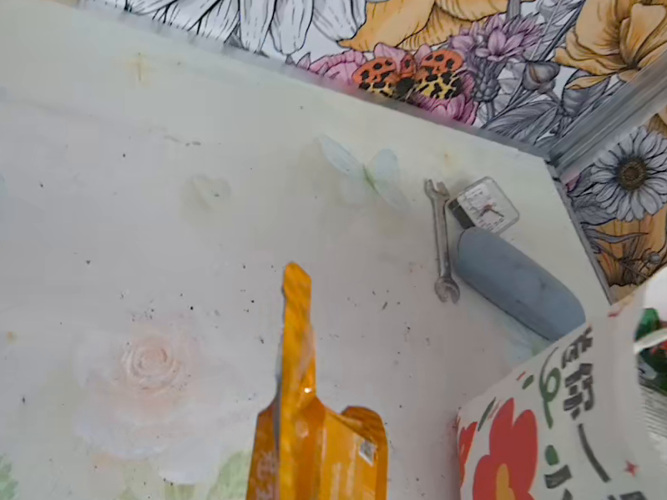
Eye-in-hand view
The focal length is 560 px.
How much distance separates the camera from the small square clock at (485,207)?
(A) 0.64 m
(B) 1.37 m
A
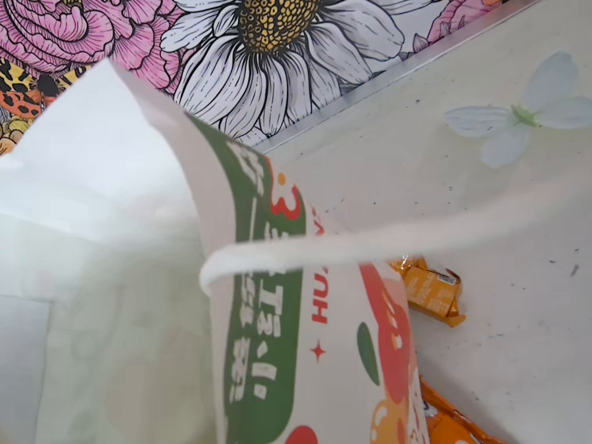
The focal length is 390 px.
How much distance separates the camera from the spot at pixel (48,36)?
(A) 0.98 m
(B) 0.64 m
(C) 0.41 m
C
